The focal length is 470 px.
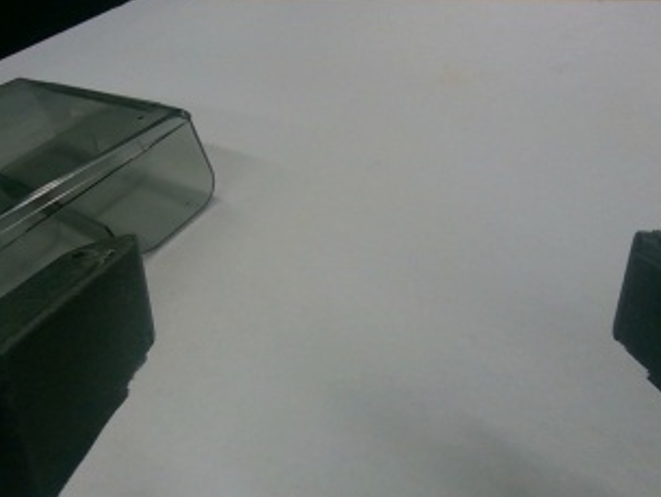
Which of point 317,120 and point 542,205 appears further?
point 317,120

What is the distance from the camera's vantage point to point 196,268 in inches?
8.47

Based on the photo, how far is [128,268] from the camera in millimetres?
82

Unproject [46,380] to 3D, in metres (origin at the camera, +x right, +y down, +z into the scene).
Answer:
(-0.038, 0.018, 0.064)

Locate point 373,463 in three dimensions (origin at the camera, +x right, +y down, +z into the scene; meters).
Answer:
(0.013, 0.062, 0.134)

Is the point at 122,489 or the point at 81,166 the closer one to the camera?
the point at 122,489

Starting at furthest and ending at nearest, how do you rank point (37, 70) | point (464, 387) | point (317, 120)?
point (37, 70) → point (317, 120) → point (464, 387)

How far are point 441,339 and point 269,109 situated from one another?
21.7 cm

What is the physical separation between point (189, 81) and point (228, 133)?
0.388 feet

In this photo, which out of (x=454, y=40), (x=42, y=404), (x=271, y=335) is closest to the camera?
(x=42, y=404)

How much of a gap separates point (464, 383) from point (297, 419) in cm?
5.4

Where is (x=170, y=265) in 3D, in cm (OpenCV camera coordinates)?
(-7.4, 0.8, 22.1)

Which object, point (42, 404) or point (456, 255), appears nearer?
point (42, 404)

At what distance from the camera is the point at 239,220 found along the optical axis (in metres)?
0.235

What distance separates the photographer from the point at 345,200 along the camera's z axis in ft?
0.747

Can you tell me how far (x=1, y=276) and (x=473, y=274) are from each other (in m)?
0.181

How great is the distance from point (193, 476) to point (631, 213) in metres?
0.184

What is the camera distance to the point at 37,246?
190 mm

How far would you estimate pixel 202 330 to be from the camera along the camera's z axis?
0.611 ft

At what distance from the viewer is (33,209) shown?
0.186 meters

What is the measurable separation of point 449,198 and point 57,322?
175 millimetres

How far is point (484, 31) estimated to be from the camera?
337 millimetres

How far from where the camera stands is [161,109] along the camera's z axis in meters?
0.228
